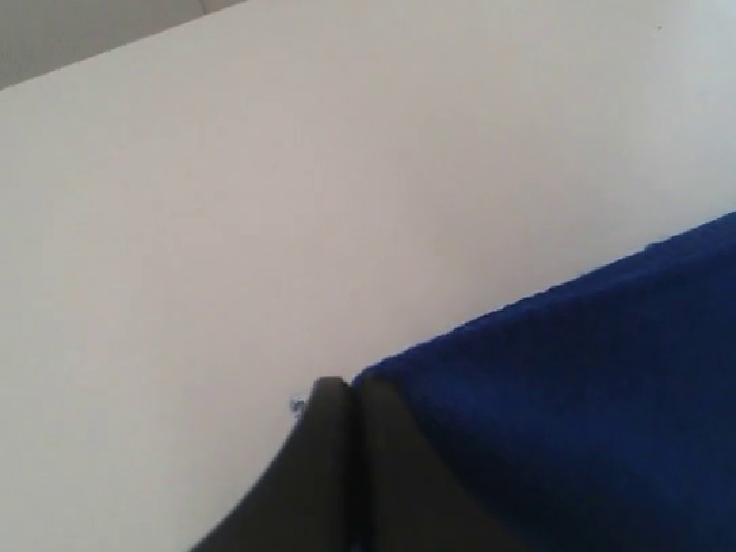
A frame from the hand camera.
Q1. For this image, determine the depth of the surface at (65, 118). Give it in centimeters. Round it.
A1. ~31cm

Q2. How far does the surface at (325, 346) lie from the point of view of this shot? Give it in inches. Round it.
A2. ~8in

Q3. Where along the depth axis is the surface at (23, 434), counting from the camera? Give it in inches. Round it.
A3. ~8in

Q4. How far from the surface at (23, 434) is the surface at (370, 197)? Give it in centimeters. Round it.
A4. ~14cm

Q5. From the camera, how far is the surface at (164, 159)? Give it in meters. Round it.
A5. ~0.28m

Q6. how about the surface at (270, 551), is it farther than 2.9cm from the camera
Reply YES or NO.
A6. YES

